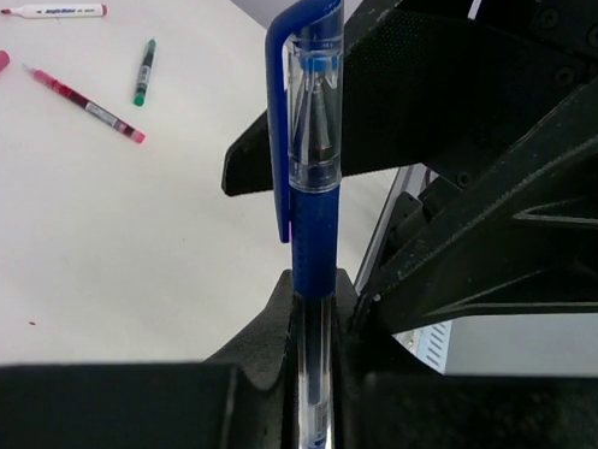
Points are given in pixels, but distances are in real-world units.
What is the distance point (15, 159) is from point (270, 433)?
1.343 feet

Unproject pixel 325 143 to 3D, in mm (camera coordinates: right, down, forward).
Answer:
(5, -14, 83)

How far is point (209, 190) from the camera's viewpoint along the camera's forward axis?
47.7 cm

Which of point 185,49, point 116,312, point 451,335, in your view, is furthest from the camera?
point 185,49

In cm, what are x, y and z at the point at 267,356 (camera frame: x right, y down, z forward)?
(-0.5, 2.3, 8.2)

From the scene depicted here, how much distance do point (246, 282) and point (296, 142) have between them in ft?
1.19

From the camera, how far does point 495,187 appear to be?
3.28 inches

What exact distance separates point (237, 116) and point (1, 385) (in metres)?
0.56

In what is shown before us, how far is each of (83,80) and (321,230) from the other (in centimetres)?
45.9

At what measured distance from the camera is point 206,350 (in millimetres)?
377

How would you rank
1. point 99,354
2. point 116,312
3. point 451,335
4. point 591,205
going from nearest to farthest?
point 591,205, point 99,354, point 116,312, point 451,335

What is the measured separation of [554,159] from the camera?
0.08 m

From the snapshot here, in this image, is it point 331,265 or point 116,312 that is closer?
point 331,265

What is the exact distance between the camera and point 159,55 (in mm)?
559

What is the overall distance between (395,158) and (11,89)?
402 millimetres

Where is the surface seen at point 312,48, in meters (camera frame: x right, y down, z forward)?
(0.002, -0.027, 0.073)

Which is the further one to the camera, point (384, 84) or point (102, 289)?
point (102, 289)

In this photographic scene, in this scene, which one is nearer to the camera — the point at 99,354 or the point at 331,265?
the point at 331,265

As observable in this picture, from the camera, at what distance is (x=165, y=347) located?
1.186 ft

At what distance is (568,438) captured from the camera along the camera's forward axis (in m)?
0.03

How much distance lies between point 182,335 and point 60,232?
12.3 centimetres

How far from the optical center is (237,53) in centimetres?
64.9

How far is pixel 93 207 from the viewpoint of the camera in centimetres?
39.8
